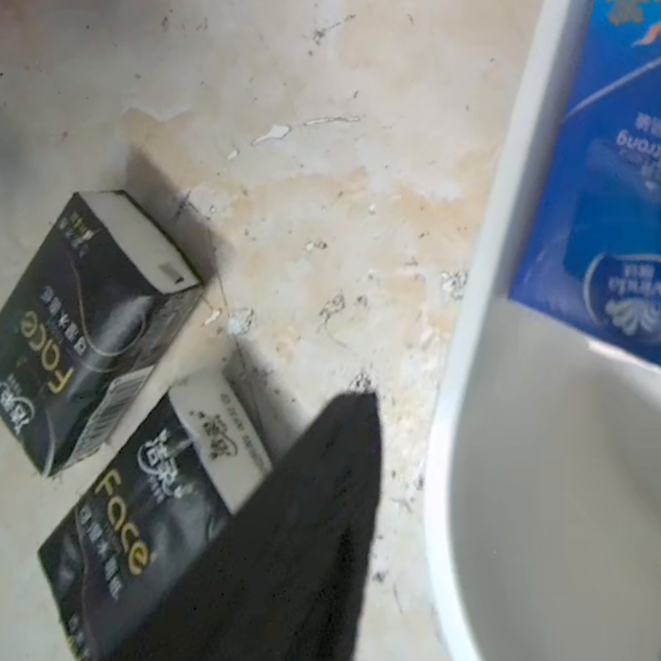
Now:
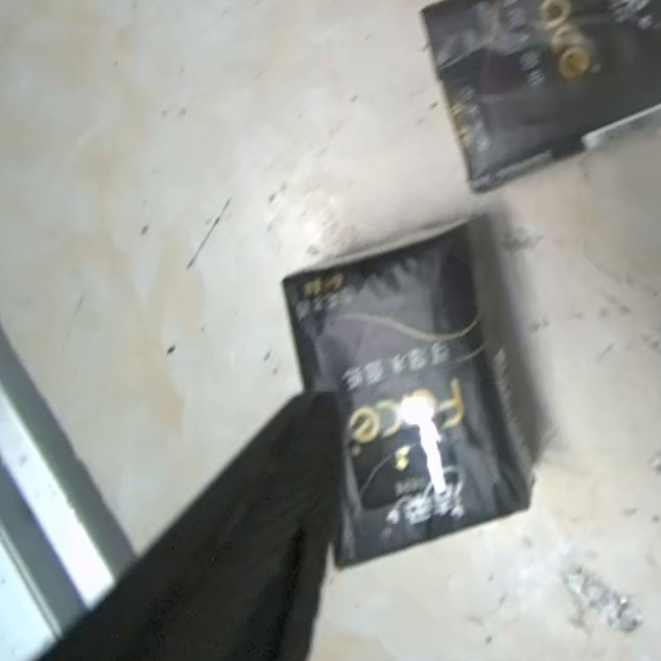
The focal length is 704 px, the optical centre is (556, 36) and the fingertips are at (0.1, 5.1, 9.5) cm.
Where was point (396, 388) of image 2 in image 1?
out of view
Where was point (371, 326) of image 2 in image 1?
out of view
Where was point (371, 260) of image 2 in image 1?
out of view
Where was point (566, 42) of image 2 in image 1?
[131, 538]
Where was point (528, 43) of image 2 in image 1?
[107, 551]
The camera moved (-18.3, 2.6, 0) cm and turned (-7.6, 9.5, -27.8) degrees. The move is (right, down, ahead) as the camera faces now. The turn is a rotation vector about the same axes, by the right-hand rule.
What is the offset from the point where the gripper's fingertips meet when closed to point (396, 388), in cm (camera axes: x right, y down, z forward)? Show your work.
Same point in image 1: out of view, so can't triangulate
Estimated depth ≈ 16.2 cm
Right of the camera ≈ -3.7 cm
Down from the camera ≈ 7.6 cm
Offset = (right, down, depth) - fingertips = (-3.7, 7.6, 16.2) - (0.1, 5.1, 9.5) = (-3.8, 2.5, 6.7) cm
Between the fingers? no
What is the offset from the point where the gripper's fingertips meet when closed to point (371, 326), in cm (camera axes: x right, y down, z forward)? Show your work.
Same point in image 1: out of view, so can't triangulate
Estimated depth ≈ 16.4 cm
Right of the camera ≈ -4.3 cm
Down from the camera ≈ 6.3 cm
Offset = (right, down, depth) - fingertips = (-4.3, 6.3, 16.4) - (0.1, 5.1, 9.5) = (-4.4, 1.2, 6.9) cm
Between the fingers? no
